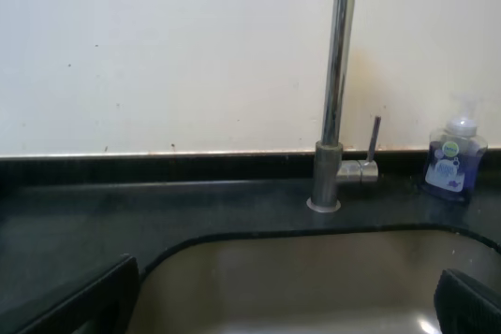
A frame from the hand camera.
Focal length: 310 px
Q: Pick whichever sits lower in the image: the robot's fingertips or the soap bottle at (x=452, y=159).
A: the robot's fingertips
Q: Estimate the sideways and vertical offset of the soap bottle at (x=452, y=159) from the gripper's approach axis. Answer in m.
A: 0.240 m to the right, 0.124 m down
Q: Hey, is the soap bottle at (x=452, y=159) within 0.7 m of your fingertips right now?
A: yes
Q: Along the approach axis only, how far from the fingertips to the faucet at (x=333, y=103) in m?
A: around 0.309 m
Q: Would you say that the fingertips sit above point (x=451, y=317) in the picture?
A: yes
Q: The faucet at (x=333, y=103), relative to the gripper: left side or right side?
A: right
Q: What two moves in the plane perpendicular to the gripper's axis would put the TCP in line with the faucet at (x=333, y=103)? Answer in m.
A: 0.052 m to the right, 0.030 m down
